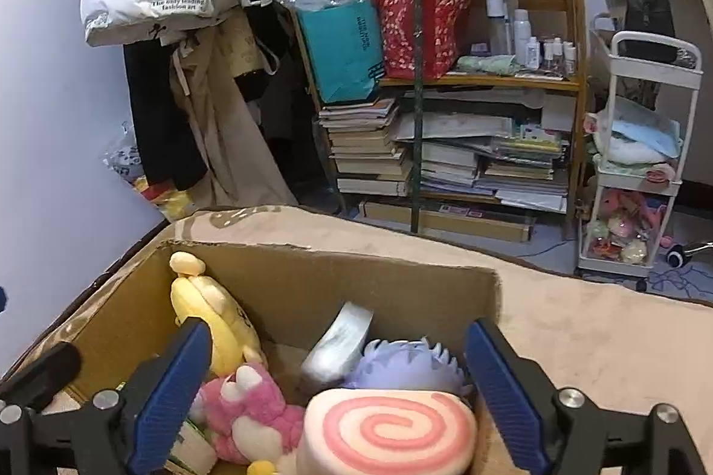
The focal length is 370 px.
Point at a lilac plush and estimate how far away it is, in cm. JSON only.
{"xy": [411, 365], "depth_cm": 19.9}
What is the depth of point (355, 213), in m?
1.152
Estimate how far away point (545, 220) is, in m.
0.894
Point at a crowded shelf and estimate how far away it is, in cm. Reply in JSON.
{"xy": [460, 77], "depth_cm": 76.3}
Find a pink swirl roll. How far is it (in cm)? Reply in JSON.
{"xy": [390, 446], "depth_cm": 12.7}
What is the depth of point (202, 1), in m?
0.624
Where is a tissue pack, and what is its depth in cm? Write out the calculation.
Pixel: (337, 347)
Endpoints: (320, 338), (355, 364)
Apparent size = sqrt((355 - 320)^2 + (364 - 338)^2) = 44 px
True size: about 2.6 cm
Depth = focal length * true size / apparent size = 370 * 2.6 / 44 = 21.9 cm
